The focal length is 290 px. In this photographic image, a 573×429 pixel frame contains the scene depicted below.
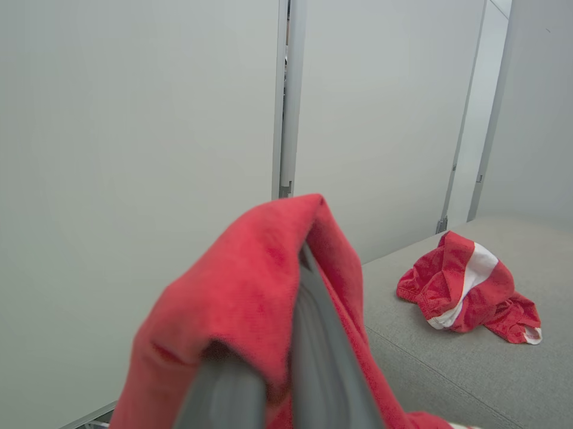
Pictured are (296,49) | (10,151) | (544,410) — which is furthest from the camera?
(296,49)

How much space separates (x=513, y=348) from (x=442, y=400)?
5.28 inches

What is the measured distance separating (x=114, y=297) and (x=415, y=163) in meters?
1.120

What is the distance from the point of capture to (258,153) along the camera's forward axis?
696mm

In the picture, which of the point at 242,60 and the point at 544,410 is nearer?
the point at 544,410

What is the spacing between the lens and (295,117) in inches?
28.85

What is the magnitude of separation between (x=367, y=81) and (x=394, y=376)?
76.8 cm

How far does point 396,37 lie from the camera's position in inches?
34.55

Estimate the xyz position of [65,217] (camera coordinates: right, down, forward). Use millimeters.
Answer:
(-366, 6, 473)

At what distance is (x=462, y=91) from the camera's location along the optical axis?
1.255 m

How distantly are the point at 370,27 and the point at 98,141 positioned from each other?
755mm

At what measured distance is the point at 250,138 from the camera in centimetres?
66.8

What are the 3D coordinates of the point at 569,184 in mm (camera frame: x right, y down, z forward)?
(1024, -109, 1020)

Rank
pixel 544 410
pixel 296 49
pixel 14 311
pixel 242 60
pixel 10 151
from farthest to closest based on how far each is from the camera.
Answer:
pixel 296 49, pixel 242 60, pixel 14 311, pixel 10 151, pixel 544 410

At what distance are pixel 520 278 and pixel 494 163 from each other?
0.796m

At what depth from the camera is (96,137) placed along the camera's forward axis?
0.472m

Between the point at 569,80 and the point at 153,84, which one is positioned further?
the point at 569,80

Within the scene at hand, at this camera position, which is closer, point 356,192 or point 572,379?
point 572,379

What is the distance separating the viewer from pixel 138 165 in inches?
20.72

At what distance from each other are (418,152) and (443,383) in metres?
0.959

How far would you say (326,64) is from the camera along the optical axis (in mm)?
741

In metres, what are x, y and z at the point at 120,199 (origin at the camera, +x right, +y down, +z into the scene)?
(-0.299, -0.026, 0.522)

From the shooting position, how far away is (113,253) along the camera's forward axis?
54.0 cm
